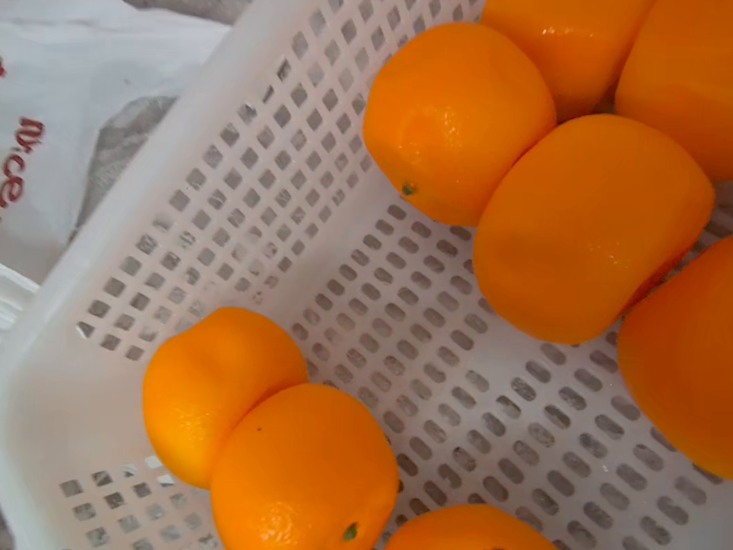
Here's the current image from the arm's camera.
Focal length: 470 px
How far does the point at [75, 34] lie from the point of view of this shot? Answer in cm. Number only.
32.2
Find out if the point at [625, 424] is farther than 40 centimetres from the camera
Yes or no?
no
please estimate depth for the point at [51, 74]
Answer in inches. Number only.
12.6
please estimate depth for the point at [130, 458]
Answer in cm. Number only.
18.0
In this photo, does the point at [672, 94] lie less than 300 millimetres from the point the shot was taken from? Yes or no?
yes
